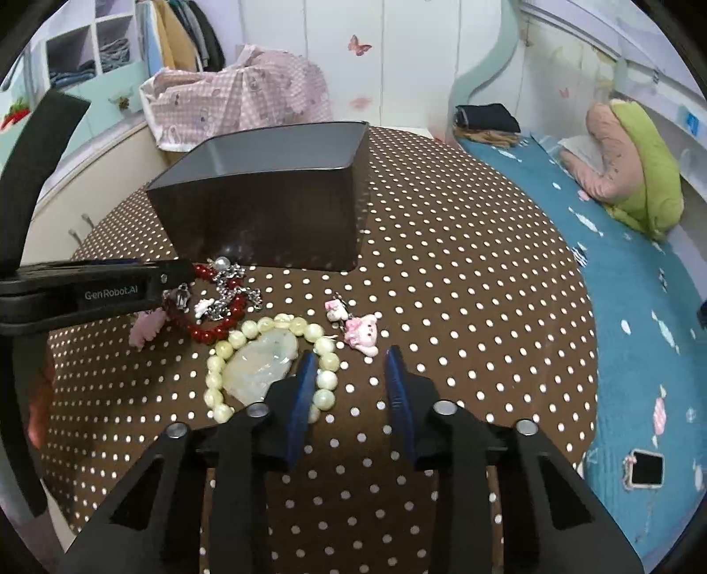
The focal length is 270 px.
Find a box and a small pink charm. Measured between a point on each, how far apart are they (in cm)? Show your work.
Box: pixel (281, 196), depth: about 13.4 cm
Small pink charm: pixel (362, 334), depth: about 13.5 cm
Gap in the image plane: about 8.2 cm
Depth gap = 13.5 - 13.4 = 0.1 cm
Straight-line distance = sqrt(gap in the image plane^2 + depth gap^2) = sqrt(8.2^2 + 0.1^2) = 8.2 cm
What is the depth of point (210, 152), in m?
0.176
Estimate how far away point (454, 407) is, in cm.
7.4
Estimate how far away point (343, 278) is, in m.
0.166
